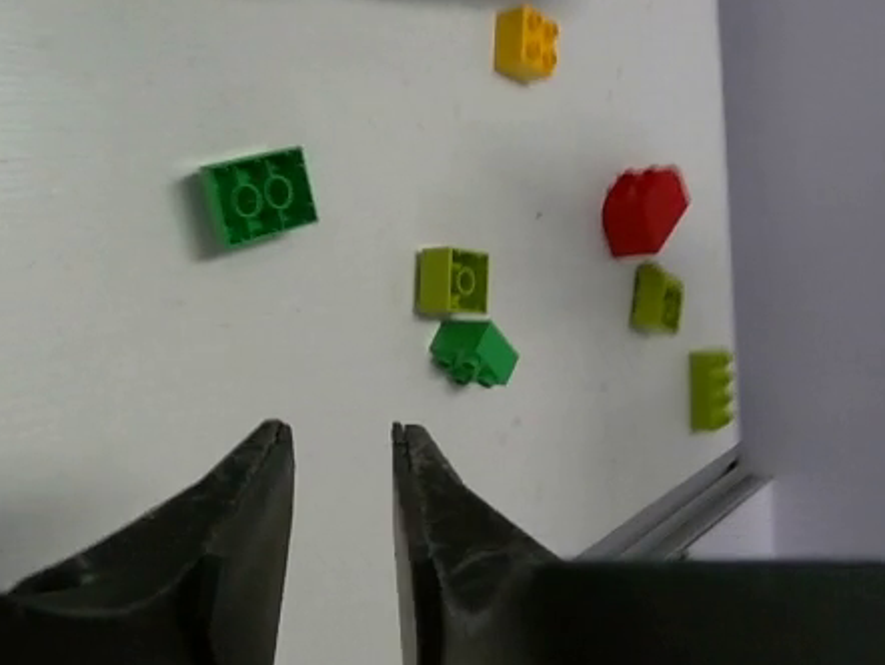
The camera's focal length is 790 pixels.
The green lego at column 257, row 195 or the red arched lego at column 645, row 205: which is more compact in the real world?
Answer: the green lego
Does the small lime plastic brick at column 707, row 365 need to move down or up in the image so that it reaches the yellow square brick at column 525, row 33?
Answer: up
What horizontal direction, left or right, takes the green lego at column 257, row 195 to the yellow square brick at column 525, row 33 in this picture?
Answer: right
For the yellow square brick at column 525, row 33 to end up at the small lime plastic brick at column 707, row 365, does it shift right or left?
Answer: right
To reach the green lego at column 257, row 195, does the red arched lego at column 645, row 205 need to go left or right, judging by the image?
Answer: left
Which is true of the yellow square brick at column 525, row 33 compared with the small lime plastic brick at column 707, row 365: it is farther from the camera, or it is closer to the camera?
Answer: closer
